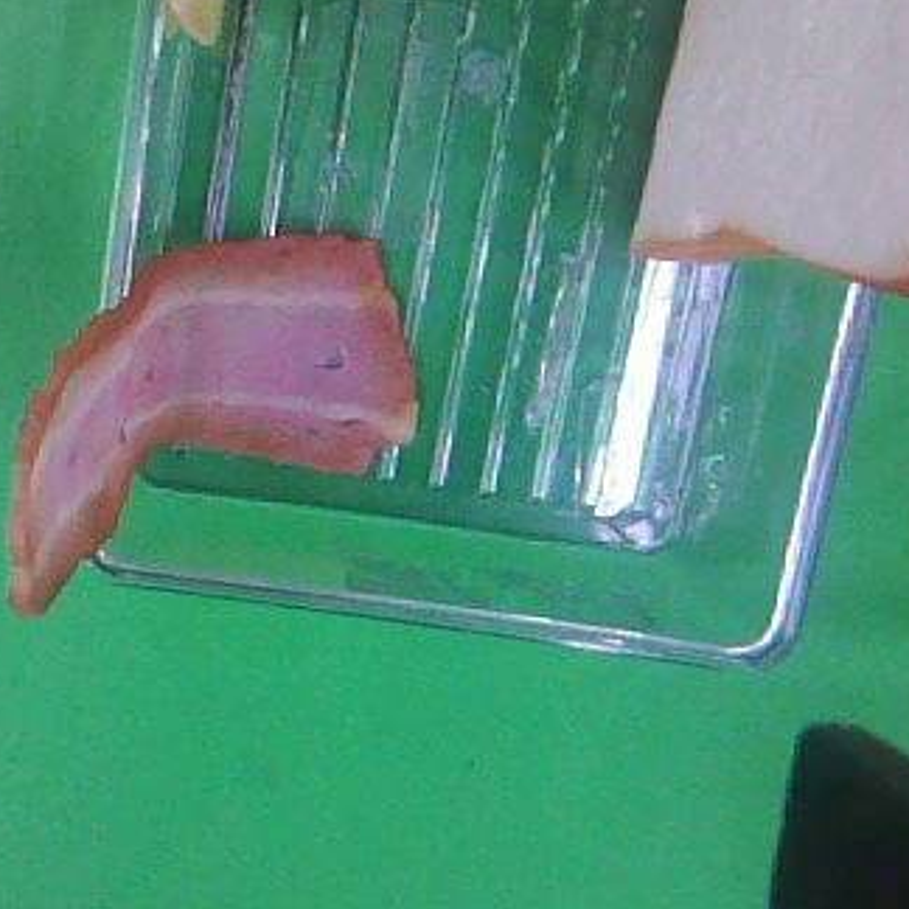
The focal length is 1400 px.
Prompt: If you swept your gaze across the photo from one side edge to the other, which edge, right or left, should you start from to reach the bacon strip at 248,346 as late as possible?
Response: Right.

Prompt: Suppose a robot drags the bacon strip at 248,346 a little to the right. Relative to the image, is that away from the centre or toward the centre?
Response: Toward the centre.

